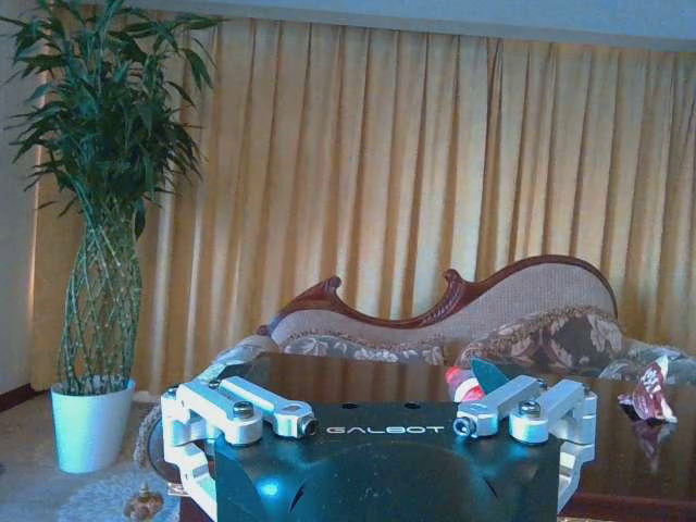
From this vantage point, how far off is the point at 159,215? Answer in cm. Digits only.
253
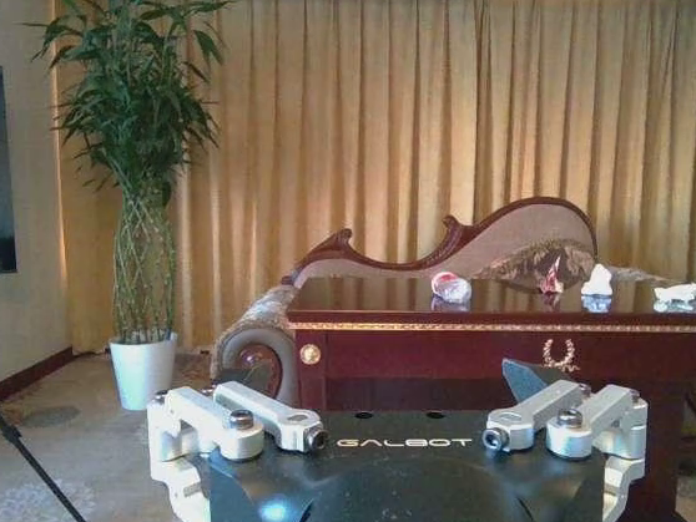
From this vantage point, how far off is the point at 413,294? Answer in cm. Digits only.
125
